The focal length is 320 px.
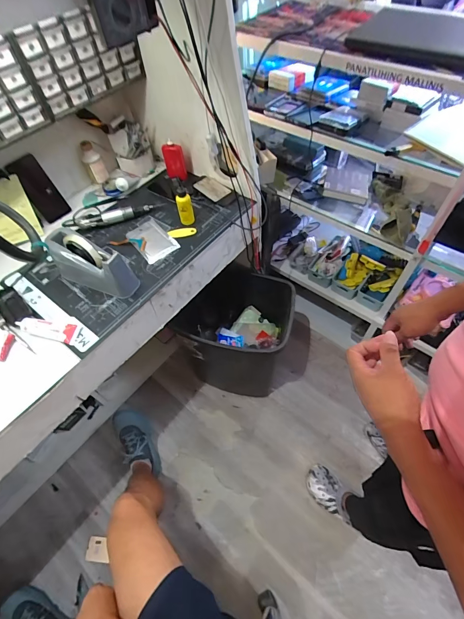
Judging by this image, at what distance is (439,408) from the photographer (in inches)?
14.55

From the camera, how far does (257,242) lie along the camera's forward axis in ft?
3.212

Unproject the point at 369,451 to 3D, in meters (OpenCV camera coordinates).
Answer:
(0.522, 0.537, 1.196)

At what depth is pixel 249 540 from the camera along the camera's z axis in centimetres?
107.2

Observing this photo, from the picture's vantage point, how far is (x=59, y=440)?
3.772 ft

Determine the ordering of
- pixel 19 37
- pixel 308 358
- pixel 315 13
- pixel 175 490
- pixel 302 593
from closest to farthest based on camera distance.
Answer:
pixel 19 37, pixel 315 13, pixel 302 593, pixel 175 490, pixel 308 358

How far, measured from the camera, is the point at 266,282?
119.3 centimetres

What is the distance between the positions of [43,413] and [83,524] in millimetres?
755

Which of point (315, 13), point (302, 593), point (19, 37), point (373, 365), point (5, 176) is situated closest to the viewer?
point (373, 365)

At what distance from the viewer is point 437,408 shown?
37.2 cm

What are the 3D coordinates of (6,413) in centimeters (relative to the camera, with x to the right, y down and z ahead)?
(-41.4, 19.1, 58.1)

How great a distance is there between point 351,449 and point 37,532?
115.8 centimetres

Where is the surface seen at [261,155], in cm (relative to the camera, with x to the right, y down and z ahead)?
(10.3, -54.0, 110.9)

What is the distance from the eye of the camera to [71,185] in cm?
85.2

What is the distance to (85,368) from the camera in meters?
0.644

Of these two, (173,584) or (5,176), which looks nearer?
(173,584)

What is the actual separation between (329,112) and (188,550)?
1.443m

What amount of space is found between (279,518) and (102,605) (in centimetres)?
66.1

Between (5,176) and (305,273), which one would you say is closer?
(5,176)

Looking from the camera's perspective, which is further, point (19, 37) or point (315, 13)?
point (315, 13)

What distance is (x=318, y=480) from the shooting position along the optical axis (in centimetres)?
111.2

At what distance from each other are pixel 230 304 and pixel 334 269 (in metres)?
0.426

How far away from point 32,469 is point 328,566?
3.434 feet
